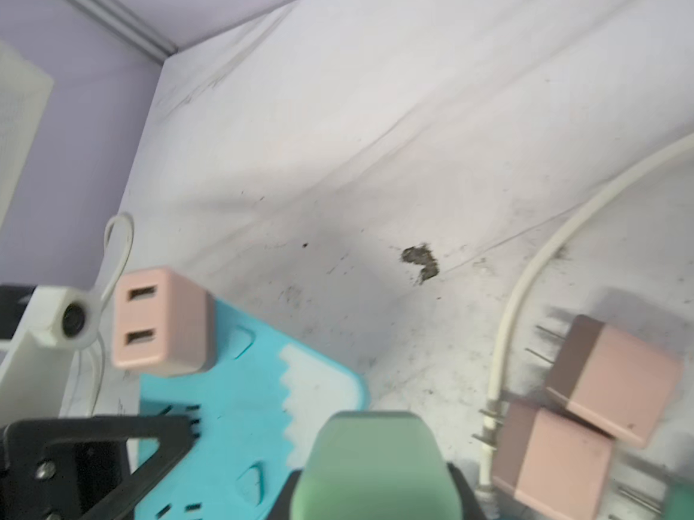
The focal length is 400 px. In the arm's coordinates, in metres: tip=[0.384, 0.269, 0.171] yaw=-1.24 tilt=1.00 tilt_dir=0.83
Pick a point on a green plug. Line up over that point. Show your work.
Green plug: pixel (376, 505)
Spot straight below the gripper: (527, 456)
Gap right in the picture ≈ 0.024 m (measured in the arm's xy plane; from this camera angle, the point appears left of the landing spot)
Gap up in the picture ≈ 0.003 m
Picture right, in the arm's axes = (cos(yaw), sin(yaw)) = (cos(-1.24), sin(-1.24)) = (0.325, -0.946)
Picture up, in the arm's axes = (-sin(yaw), cos(yaw)) = (0.946, 0.325)
Move = gap right × picture right + gap up × picture up = 0.024 × (0.325, -0.946) + 0.003 × (0.946, 0.325) = (0.011, -0.022) m
New position = tip + move = (0.384, 0.269) + (0.011, -0.022) = (0.395, 0.247) m
Distance to move = √(0.011² + (-0.022)²) = 0.025 m
Lined up before moving (within 0.02 m)? 0.025 ≥ 0.02, so no
